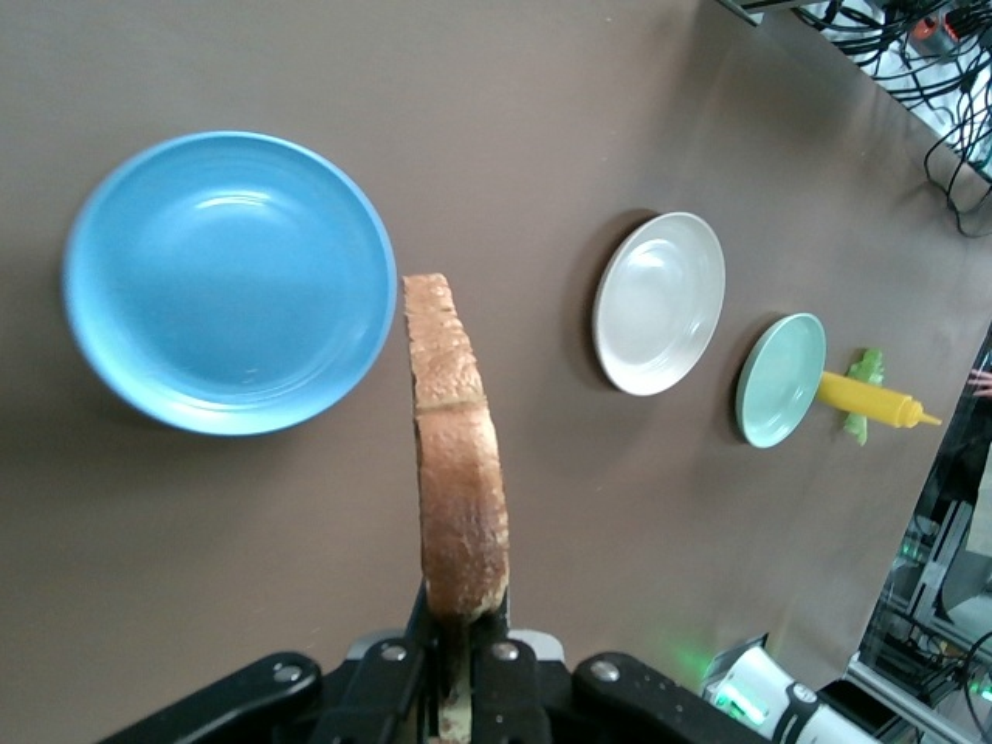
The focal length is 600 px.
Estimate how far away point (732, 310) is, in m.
0.760
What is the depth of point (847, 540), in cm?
127.0
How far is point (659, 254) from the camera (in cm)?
63.4
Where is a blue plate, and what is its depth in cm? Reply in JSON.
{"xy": [228, 279], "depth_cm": 39.9}
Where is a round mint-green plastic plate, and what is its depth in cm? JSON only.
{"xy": [783, 368], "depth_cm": 86.8}
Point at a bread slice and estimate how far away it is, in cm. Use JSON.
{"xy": [462, 502], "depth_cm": 12.4}
